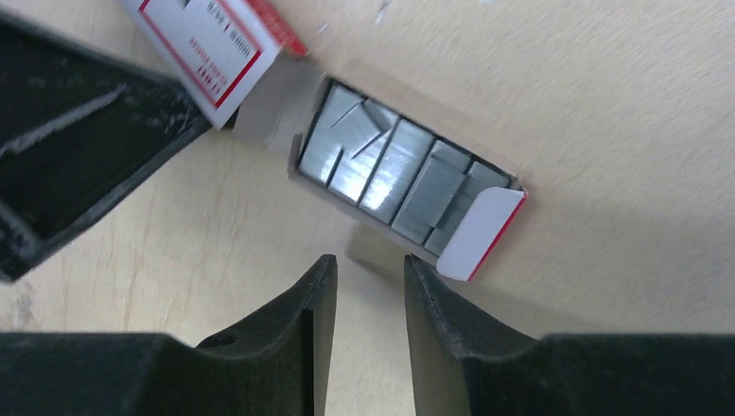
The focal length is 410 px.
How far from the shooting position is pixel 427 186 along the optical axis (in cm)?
13.9

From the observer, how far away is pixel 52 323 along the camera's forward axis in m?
0.246

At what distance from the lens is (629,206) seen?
0.398 feet

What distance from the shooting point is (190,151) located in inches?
6.75

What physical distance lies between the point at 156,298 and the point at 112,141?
0.377 ft

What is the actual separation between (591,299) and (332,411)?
125 mm

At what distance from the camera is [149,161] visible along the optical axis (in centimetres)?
12.7

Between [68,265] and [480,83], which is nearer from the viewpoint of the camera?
[480,83]

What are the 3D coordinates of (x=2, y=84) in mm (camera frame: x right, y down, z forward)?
(-87, -29, 99)

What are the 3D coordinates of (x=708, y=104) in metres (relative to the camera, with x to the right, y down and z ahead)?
(0.091, -0.028, 0.108)

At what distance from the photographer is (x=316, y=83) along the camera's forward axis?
14.4 centimetres

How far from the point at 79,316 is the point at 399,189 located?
21.0 centimetres

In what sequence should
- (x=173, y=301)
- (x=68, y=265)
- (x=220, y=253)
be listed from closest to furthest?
(x=220, y=253), (x=173, y=301), (x=68, y=265)

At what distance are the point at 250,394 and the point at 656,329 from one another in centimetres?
13.4

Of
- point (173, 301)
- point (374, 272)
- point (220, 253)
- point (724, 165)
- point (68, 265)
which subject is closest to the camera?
point (724, 165)

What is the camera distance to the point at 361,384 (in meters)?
0.178

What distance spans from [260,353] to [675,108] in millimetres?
122

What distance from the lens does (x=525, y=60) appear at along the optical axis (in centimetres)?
12.0

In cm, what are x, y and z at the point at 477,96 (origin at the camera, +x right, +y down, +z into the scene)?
(3.4, -3.4, 12.7)

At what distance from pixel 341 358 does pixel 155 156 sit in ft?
0.360

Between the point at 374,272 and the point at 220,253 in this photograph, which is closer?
the point at 374,272

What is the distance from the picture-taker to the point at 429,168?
5.42 inches

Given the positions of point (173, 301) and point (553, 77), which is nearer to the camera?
point (553, 77)
